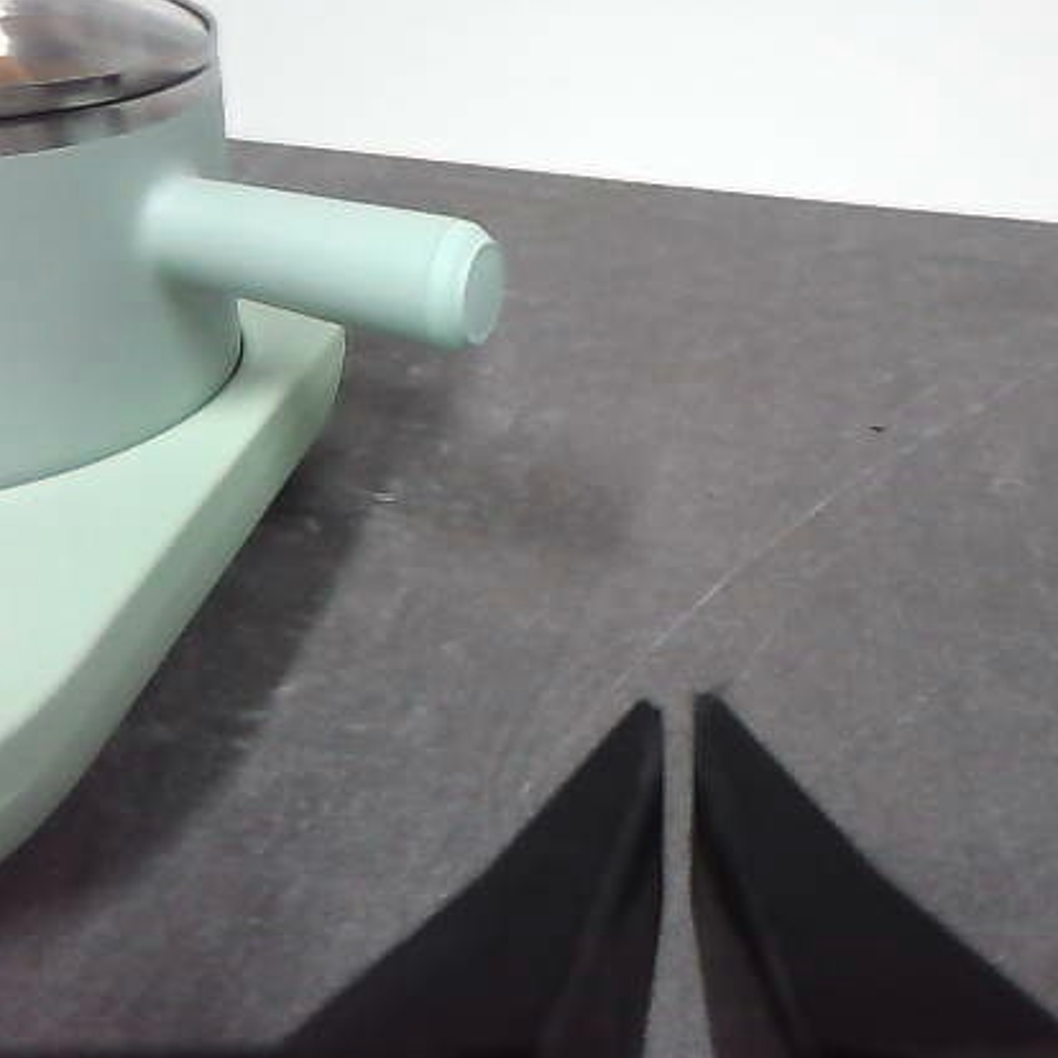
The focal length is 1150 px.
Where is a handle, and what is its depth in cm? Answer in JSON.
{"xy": [392, 272], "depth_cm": 26.4}
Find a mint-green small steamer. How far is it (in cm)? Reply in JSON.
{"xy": [93, 348], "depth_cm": 27.8}
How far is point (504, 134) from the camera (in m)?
0.710
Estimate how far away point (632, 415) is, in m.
0.452
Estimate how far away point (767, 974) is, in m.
0.077
